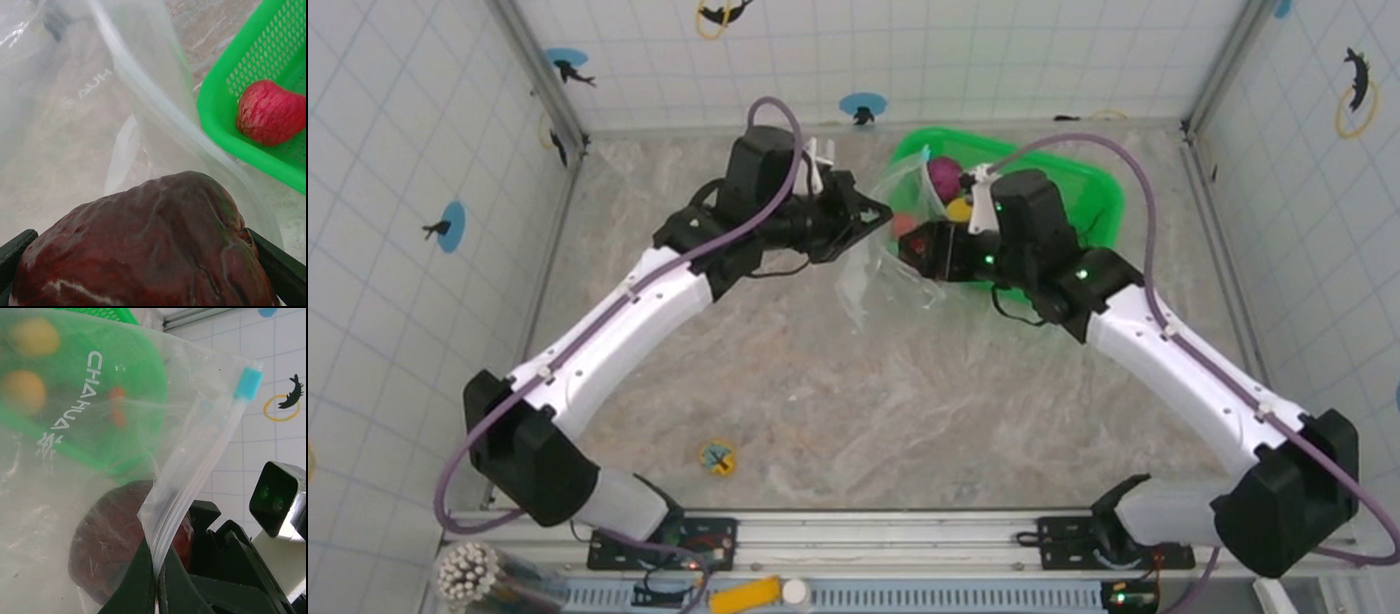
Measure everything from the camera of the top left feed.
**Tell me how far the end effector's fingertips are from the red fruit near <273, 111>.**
About 227 millimeters from the red fruit near <273, 111>.

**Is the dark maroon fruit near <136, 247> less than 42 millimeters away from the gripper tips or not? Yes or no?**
Yes.

